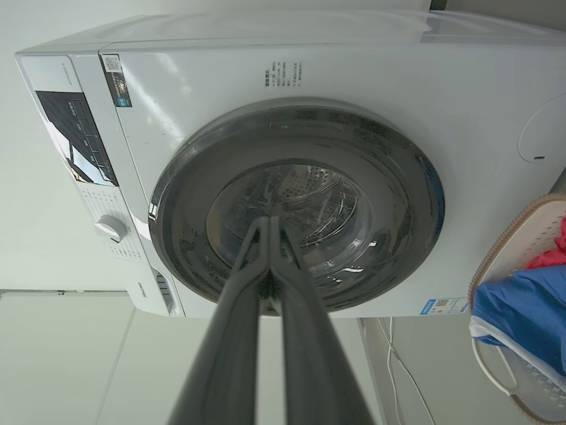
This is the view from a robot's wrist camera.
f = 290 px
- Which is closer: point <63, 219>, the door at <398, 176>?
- the door at <398, 176>
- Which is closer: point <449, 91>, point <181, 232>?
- point <449, 91>
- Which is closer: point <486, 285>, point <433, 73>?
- point <433, 73>
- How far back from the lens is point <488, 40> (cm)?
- about 36.2 centimeters
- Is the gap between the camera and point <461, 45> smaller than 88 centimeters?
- yep
